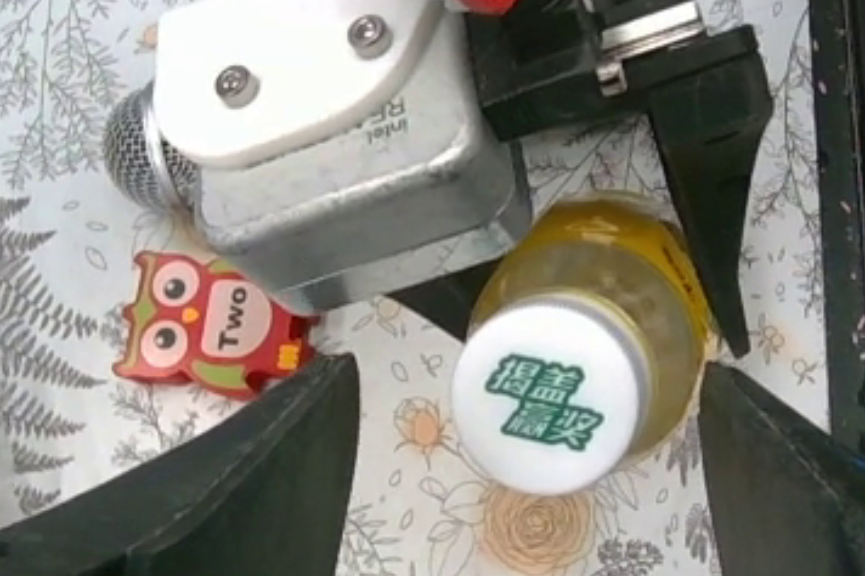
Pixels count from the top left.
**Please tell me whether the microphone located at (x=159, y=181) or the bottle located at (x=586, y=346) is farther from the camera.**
the microphone

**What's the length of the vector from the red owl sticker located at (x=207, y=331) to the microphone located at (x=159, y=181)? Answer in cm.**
Close to 5.8 cm.

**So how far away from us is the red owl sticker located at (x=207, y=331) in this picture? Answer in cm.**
Somewhere near 35.1 cm.

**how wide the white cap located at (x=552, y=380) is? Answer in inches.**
Maybe 1.2 in.

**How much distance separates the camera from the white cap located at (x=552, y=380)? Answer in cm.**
The camera is 14.3 cm from the white cap located at (x=552, y=380).

